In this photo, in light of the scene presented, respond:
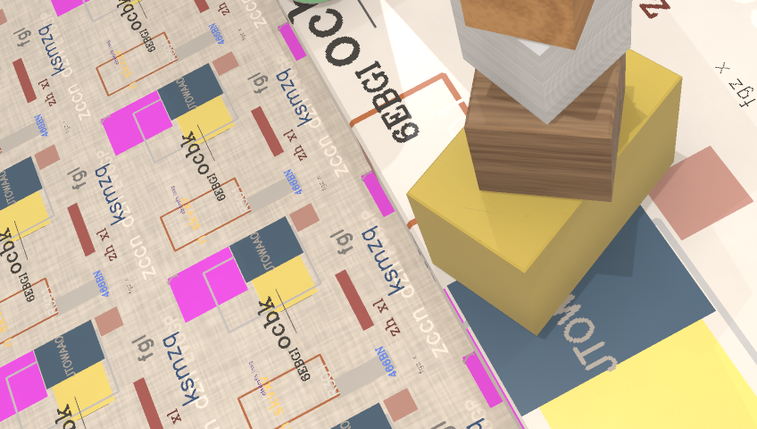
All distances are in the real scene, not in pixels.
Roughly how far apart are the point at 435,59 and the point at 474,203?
0.143m

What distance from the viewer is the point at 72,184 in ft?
4.329

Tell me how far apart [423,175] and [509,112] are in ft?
0.212

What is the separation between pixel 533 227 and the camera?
0.408 meters

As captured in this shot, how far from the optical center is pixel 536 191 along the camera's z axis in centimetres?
40.9

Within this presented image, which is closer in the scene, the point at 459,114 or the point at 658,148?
the point at 658,148

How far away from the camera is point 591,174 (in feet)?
1.272

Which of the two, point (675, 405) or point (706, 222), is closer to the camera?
point (675, 405)

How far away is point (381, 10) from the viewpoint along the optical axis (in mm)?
560

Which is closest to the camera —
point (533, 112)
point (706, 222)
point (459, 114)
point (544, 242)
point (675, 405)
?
point (533, 112)

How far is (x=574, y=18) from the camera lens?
1.032 feet

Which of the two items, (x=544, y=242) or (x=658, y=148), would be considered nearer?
(x=544, y=242)

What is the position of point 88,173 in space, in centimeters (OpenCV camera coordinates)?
(-36.2, -5.1, 132.2)

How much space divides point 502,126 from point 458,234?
0.211ft

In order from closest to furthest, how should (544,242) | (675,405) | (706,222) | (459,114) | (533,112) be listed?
(533,112), (544,242), (675,405), (706,222), (459,114)

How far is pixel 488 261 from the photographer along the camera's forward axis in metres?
0.422

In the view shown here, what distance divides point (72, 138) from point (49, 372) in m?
0.310

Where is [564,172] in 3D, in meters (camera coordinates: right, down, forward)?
(0.069, -0.015, 0.391)

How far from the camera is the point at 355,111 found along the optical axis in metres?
0.535

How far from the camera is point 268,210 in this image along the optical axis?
4.093ft

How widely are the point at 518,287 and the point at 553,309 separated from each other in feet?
0.154

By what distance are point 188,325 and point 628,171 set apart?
0.841 metres

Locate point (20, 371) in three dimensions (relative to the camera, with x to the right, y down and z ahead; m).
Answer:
(-0.412, 0.180, 1.219)
